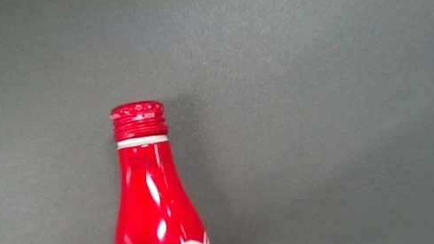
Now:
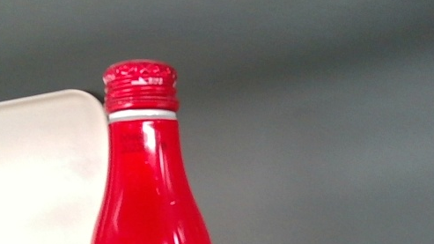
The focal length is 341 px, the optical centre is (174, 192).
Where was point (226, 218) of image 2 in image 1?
[12, 214]
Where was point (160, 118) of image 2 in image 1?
moved
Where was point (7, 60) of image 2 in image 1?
out of view
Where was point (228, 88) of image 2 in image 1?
out of view
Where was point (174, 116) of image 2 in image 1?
moved
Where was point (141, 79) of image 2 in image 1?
moved
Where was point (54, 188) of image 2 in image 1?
out of view
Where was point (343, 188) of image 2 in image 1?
[172, 76]
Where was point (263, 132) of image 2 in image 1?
out of view
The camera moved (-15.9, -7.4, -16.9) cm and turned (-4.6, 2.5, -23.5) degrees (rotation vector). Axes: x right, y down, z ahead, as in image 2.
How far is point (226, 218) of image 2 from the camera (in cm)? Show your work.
Match in image 1: (12, 214)
Lens distortion: small
Corrected for the turn = (12, 214) rotated by (4.6, -2.5, 23.5) degrees = (3, 116)
Disparity in x = 3 - 226 = -223 px
Pixels from centre = 3 - 174 = -171 px
Depth = (focal length × move right - pixels from centre × move ahead) / disparity = (341 × (-15.9) - (-171) × (-16.9)) / (-223) = (-5421.9 - 2889.9) / (-223) = -8311.8 / (-223) = 37.3 cm
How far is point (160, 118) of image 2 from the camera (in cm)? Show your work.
Match in image 1: it moved, so can't triangulate
Estimated depth ≈ 11.7 cm
